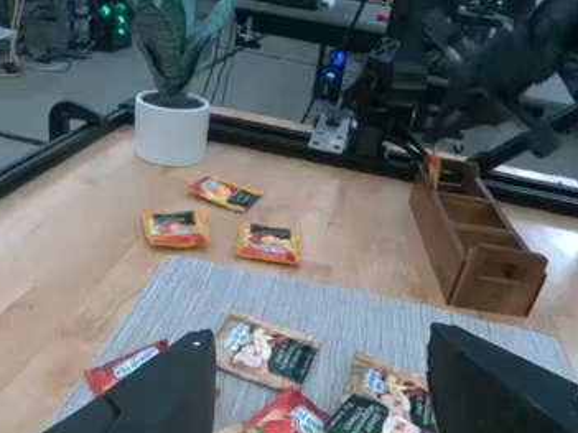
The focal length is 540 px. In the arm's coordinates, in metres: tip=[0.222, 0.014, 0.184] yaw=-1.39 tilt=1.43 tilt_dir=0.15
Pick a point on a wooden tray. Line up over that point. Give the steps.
Wooden tray: at (488, 269)
Spot straight below the gripper: below the picture
Gap right in the picture ~ 0.205 m
Gap up in the picture ~ 0.310 m
Picture right, in the arm's axes = (cos(yaw), sin(yaw)) = (cos(-1.39), sin(-1.39)) = (0.180, -0.984)
Picture up, in the arm's axes = (-sin(yaw), cos(yaw)) = (0.984, 0.180)
Move = gap right * picture right + gap up * picture up = 0.205 * (0.180, -0.984) + 0.310 * (0.984, 0.180) = (0.342, -0.146) m
Goal = tip + move = (0.222, 0.014) + (0.342, -0.146) = (0.564, -0.132) m
Distance to move = sqrt(0.342**2 + (-0.146)**2) = 0.372 m
Lined up to begin with (within 0.02 m)? 0.372 >= 0.02, so no
